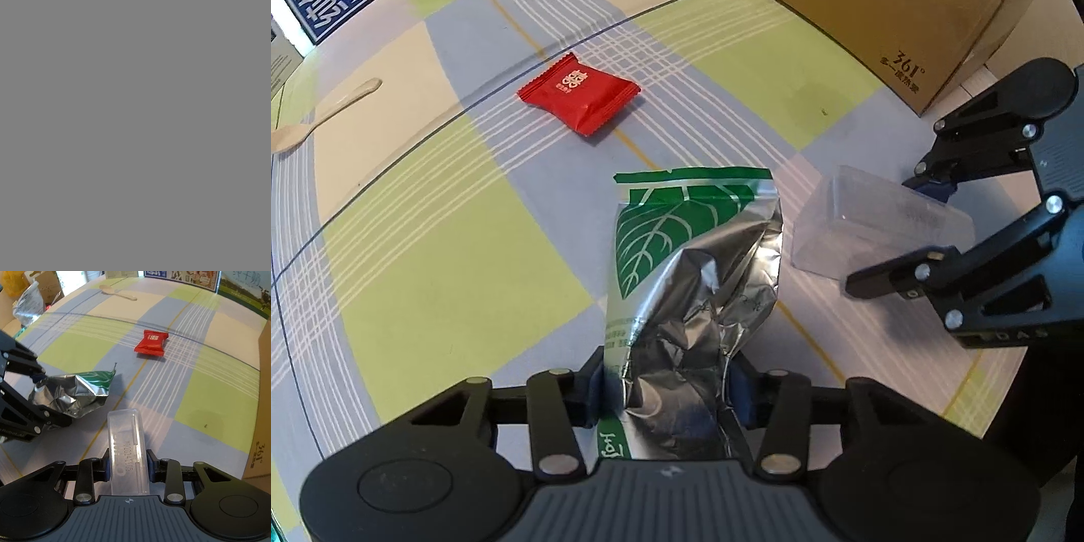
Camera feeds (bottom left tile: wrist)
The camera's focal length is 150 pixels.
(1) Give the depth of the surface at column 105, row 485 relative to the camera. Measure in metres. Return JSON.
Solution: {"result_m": 0.147}
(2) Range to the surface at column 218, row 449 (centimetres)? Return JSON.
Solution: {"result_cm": 17.0}
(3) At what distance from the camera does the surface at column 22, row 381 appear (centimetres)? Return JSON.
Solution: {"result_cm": 24.4}
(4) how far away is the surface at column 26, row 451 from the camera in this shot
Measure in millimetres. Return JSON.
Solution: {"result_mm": 181}
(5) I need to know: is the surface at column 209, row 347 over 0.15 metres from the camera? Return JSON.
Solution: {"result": true}
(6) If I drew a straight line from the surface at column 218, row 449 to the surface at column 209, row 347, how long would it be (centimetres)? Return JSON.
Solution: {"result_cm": 18.2}
